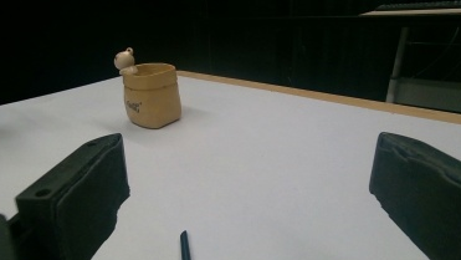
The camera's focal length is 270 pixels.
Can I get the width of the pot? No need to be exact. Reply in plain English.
I'd put it at 8 centimeters.
